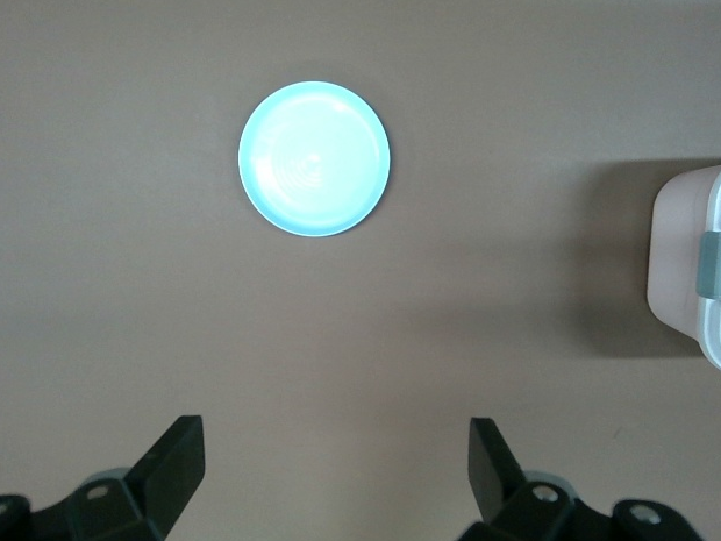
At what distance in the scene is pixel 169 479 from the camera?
12.5cm

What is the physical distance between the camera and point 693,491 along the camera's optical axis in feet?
2.042

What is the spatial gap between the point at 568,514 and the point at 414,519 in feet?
2.037

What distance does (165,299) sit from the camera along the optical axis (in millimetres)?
600

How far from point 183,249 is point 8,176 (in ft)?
0.795

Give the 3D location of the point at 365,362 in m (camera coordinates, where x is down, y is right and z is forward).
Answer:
(0.124, 0.007, 0.606)

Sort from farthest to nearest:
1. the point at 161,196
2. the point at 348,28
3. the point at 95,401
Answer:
the point at 95,401
the point at 161,196
the point at 348,28

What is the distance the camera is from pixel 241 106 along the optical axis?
562 mm

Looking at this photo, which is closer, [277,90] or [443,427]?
[277,90]

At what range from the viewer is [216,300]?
0.599 meters

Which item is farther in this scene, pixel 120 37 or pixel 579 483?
pixel 579 483

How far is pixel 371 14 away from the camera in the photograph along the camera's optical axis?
542 mm

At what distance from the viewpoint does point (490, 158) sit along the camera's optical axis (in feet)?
1.848

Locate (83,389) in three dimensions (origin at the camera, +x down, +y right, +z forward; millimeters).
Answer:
(164, -384, 622)

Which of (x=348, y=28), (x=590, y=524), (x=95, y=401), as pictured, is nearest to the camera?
(x=590, y=524)

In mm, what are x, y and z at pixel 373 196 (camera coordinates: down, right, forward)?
(-92, 17, 560)

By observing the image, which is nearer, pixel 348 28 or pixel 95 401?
pixel 348 28

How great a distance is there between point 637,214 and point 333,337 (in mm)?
424

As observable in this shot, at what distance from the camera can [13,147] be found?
57.6 centimetres

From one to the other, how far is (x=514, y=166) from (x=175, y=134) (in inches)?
16.93

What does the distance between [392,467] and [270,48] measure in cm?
57.4

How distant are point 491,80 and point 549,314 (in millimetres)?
307

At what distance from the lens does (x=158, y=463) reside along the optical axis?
0.390ft
